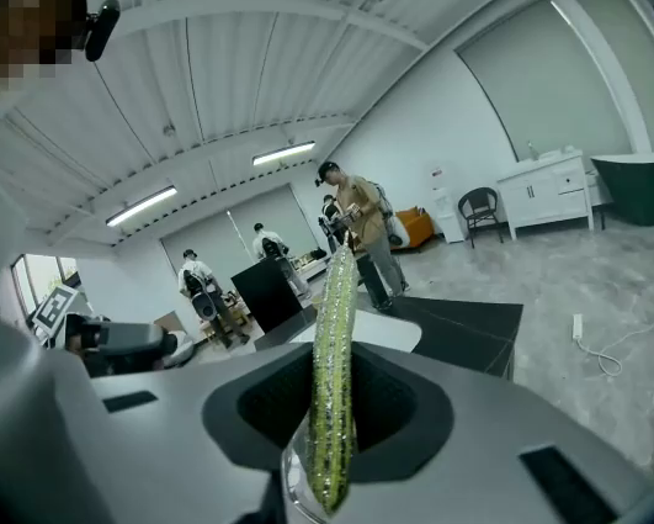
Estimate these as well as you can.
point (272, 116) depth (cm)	230
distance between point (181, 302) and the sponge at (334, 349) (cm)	507
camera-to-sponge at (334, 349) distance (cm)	9
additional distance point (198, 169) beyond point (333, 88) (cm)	55
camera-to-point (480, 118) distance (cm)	163
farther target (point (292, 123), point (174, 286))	point (174, 286)
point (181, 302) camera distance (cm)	370
